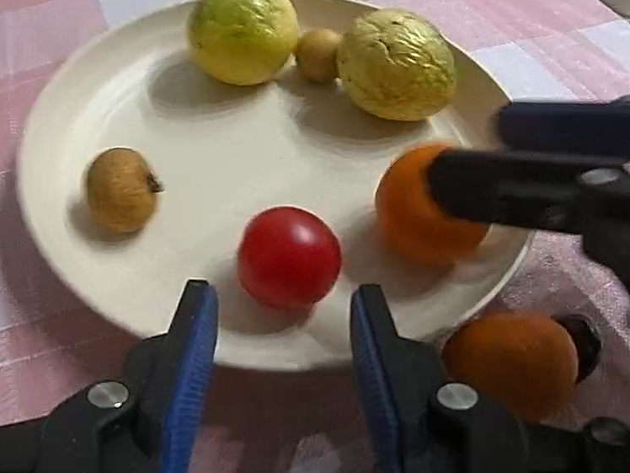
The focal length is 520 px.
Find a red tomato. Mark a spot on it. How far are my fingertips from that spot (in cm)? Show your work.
Where the fingertips would meet: at (281, 298), depth: about 13.1 cm
Red tomato: at (290, 260), depth: about 14.2 cm
Forward = object depth - fingertip depth = 14.2 - 13.1 = 1.1 cm
Right of the fingertips: about 0.2 cm
Down from the fingertips: about -0.8 cm
Distance = sqrt(forward^2 + right^2 + down^2) = sqrt(1.1^2 + 0.2^2 + (-0.8)^2) = 1.4 cm
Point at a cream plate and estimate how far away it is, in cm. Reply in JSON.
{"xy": [229, 153], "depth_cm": 20.9}
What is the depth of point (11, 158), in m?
0.206
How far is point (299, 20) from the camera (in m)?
0.259
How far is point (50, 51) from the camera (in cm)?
26.4
